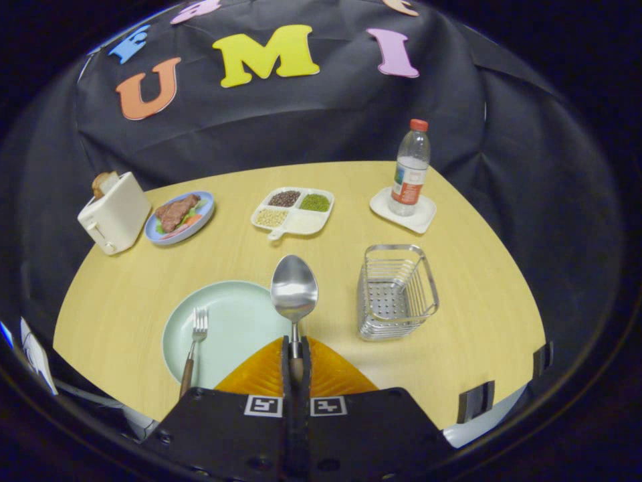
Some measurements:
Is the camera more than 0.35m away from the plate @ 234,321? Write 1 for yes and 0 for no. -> 0
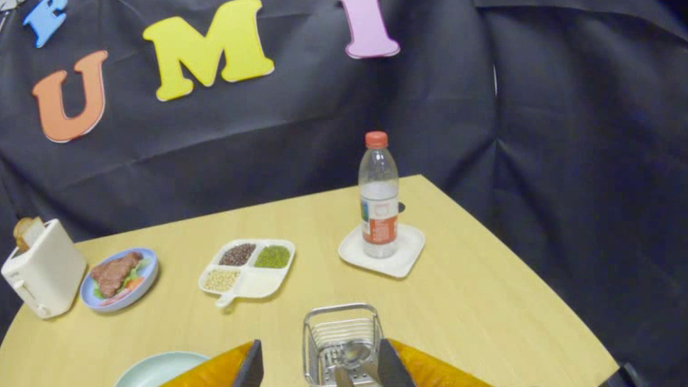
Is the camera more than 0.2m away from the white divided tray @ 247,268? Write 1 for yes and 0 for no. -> 1
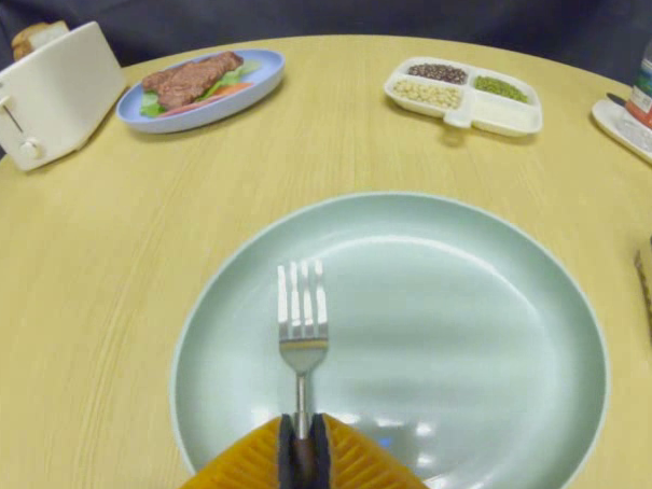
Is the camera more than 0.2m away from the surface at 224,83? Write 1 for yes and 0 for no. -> 1
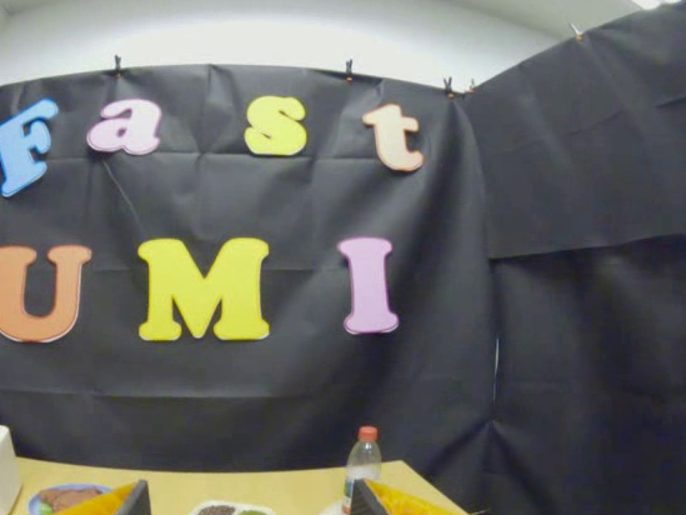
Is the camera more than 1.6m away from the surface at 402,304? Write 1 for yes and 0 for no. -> 0
